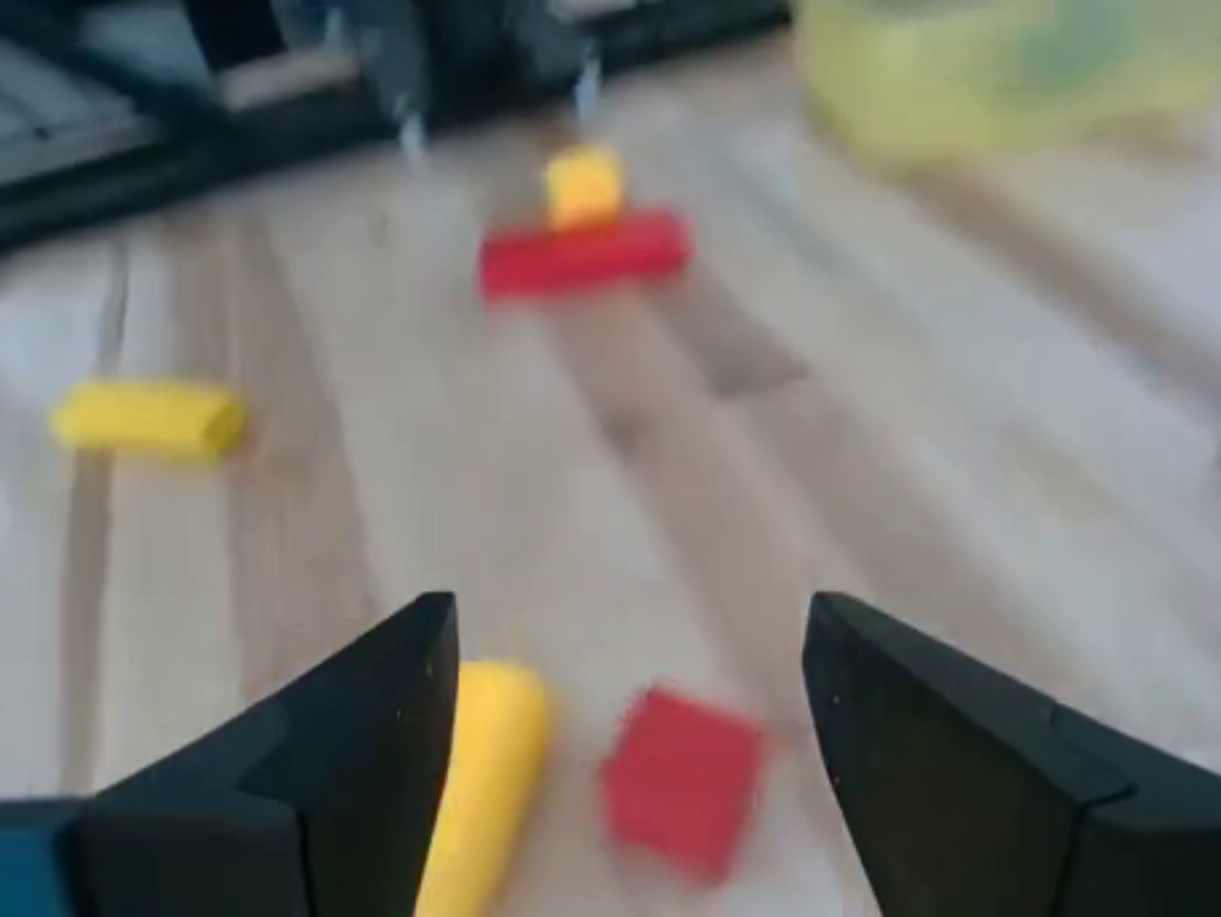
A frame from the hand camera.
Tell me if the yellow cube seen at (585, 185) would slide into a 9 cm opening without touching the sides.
Yes.

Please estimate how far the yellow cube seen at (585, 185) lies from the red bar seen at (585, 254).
3.6 cm.

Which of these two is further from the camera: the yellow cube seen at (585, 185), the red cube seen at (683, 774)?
The yellow cube.

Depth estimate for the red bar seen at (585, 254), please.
36.9 cm.

